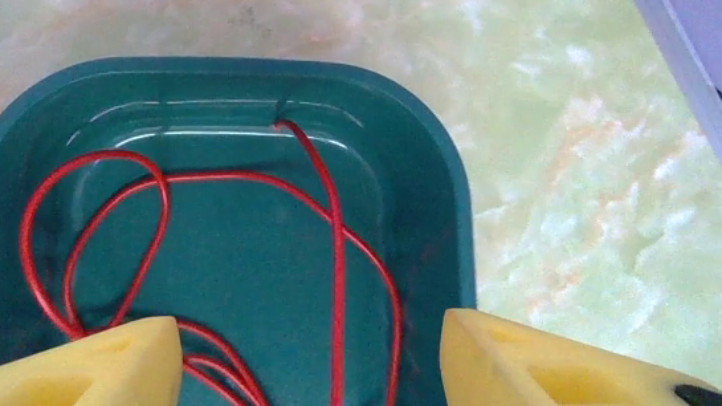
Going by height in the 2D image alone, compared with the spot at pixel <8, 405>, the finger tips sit higher.
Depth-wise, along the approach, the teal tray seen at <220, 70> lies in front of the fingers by 9 centimetres.
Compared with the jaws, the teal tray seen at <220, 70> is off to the left.
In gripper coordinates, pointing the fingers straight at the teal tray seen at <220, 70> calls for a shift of 3 centimetres left and 2 centimetres up.
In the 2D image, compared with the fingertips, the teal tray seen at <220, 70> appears higher.
